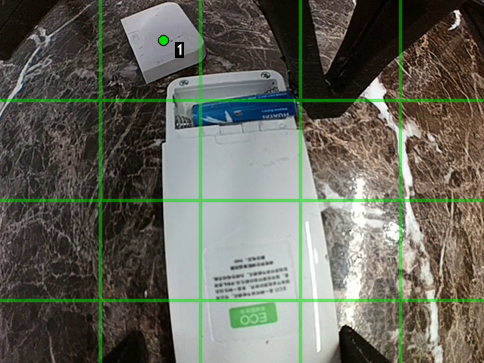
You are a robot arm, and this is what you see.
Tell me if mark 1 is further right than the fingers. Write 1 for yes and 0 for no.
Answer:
0
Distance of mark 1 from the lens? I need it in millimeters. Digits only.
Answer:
130
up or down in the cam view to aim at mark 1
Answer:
up
